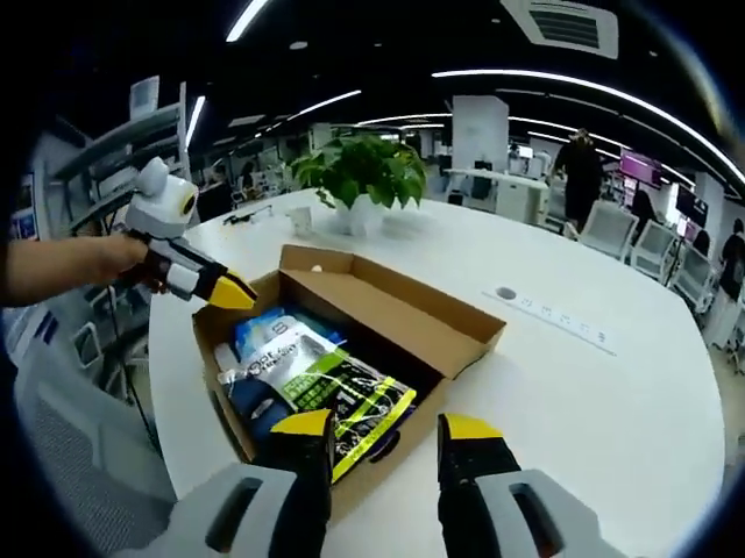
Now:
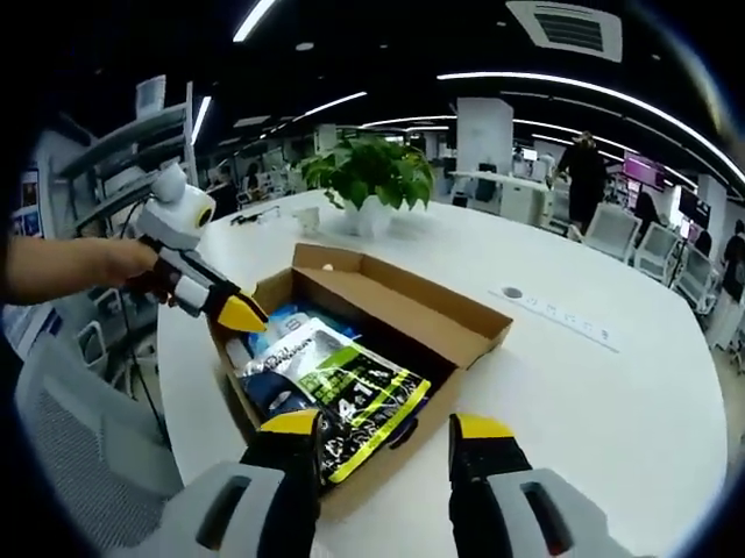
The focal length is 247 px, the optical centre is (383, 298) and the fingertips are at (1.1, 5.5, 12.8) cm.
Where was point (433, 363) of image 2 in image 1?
[420, 371]
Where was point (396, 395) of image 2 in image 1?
[380, 405]
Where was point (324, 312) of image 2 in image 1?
[311, 315]
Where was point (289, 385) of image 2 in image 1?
[271, 392]
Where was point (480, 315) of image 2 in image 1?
[472, 318]
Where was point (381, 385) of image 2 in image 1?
[364, 393]
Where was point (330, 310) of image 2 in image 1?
[316, 314]
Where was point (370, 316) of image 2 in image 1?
[356, 321]
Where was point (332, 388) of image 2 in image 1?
[315, 396]
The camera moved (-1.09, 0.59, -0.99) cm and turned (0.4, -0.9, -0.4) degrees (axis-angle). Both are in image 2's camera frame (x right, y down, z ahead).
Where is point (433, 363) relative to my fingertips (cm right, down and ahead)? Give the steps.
In image 1: (420, 371)
Lens distortion: too large to triangulate
Depth by eye ≈ 21.0 cm
Right of the camera ≈ 4.4 cm
Down from the camera ≈ 5.8 cm
From the fingertips = (right, down, depth) − fingertips = (4.4, 5.8, 21.0) − (1.1, 5.5, 12.8) = (3.3, 0.3, 8.2) cm
Between the fingers? no
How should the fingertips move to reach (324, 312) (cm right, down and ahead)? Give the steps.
In image 1: (311, 315)
Lens distortion: small
Corrected for the turn = (311, 315) rotated by (-0.4, 0.9, 0.4) degrees = (315, 316)
Parallax in x = 315 − 324 = -9 px, too small to triangulate
Depth by eye ≈ 32.7 cm
Right of the camera ≈ -8.0 cm
Down from the camera ≈ 1.9 cm
From the fingertips = (right, down, depth) − fingertips = (-8.0, 1.9, 32.7) − (1.1, 5.5, 12.8) = (-9.1, -3.6, 19.9) cm
Between the fingers? no
